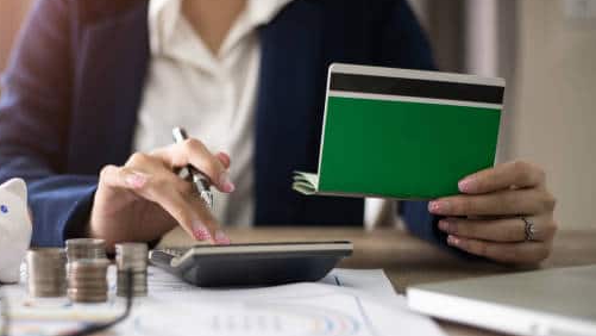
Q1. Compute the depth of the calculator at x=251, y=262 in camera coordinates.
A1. approx. 0.788 m

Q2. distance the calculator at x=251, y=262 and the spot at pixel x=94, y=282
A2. approx. 0.111 m

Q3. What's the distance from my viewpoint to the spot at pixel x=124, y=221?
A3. approx. 0.988 m

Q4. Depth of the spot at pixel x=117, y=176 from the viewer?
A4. approx. 0.931 m

